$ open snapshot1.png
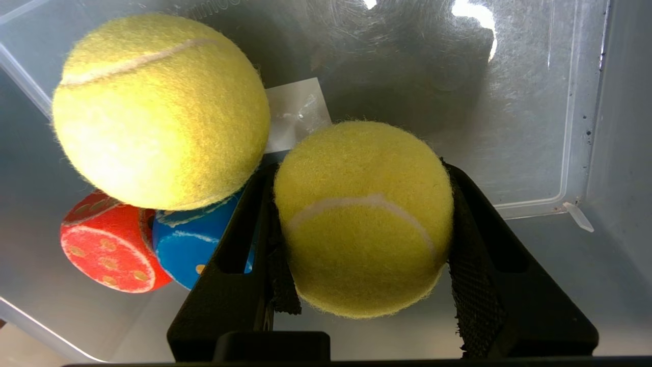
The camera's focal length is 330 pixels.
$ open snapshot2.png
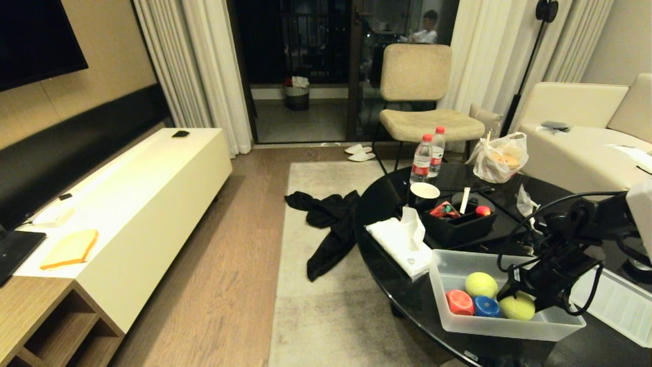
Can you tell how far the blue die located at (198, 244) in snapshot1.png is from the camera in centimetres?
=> About 12.7 centimetres.
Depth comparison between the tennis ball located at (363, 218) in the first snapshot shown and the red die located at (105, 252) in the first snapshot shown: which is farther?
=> The red die.
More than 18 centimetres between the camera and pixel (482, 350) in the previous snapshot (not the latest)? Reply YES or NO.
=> NO.
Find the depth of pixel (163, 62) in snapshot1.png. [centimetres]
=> About 8.9 centimetres.
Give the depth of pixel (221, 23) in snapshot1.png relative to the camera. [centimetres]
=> About 12.7 centimetres.
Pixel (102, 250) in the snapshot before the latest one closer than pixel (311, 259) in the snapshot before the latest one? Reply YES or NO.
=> NO.
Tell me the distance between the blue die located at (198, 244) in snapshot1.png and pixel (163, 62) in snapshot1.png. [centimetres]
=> About 6.8 centimetres.
